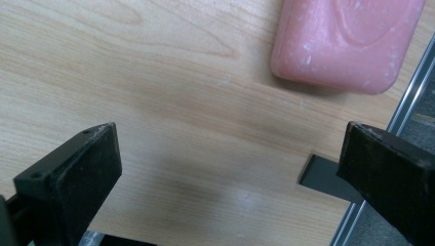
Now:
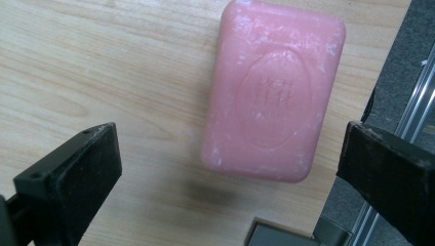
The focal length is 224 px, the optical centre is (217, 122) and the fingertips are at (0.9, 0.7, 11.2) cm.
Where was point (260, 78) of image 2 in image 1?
out of view
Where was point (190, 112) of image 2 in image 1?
[256, 25]
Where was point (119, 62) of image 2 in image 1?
out of view
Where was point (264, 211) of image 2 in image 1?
[322, 143]
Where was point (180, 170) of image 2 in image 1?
[239, 93]
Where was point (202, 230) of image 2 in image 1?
[256, 163]
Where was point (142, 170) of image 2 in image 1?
[197, 92]
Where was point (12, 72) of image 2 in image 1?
out of view
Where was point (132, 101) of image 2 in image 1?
[194, 9]
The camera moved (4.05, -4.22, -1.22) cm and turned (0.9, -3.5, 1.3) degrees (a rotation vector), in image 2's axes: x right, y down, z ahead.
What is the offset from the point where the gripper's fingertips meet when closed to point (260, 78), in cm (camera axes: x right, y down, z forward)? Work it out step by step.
Same point in image 1: out of view, so can't triangulate
Depth by eye: about 9.3 cm
Right of the camera = (x - centre x) * depth / focal length = (260 - 217) * 9.3 / 224 = 1.8 cm
Down from the camera = (y - centre y) * depth / focal length = (78 - 122) * 9.3 / 224 = -1.8 cm
From the fingertips = (right, down, depth) - fingertips = (1.8, -1.8, 9.3) - (0.9, 0.7, 11.2) = (0.9, -2.5, -1.9) cm
Between the fingers? no
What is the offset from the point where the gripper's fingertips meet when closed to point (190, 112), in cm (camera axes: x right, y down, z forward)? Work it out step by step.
Same point in image 1: (256, 25)
Lens distortion: small
Corrected for the turn = (256, 25) rotated by (-0.9, 3.5, -1.3) degrees = (268, 27)
Disparity in y = 27 - 112 = -85 px
Pixels from centre = 27 - 122 = -95 px
Depth = (focal length * move down - pixels from centre * move ahead) / disparity = (224 * (-4.22) - (-95) * (-1.22)) / (-85) = (-945.28 - 115.9) / (-85) = -1061.18 / (-85) = 12.5 cm
Right of the camera = (x - centre x) * depth / focal length = (190 - 217) * 12.5 / 224 = -1.5 cm
Down from the camera = (y - centre y) * depth / focal length = (112 - 122) * 12.5 / 224 = -0.6 cm
From the fingertips = (right, down, depth) - fingertips = (-1.5, -0.6, 12.5) - (0.9, 0.7, 11.2) = (-2.4, -1.3, 1.3) cm
Between the fingers? no
